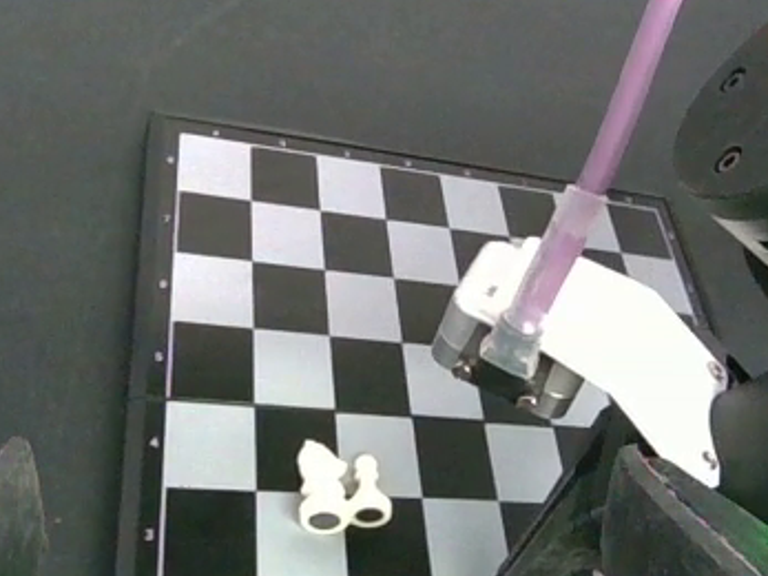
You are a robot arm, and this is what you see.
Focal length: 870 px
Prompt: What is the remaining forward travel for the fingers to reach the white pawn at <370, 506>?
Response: 0.153 m

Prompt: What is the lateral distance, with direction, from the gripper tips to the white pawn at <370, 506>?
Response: right: 0.014 m

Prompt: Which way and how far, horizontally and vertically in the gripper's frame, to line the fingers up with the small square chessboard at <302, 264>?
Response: left: 0.013 m, down: 0.111 m

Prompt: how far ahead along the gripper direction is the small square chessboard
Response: 0.249 m

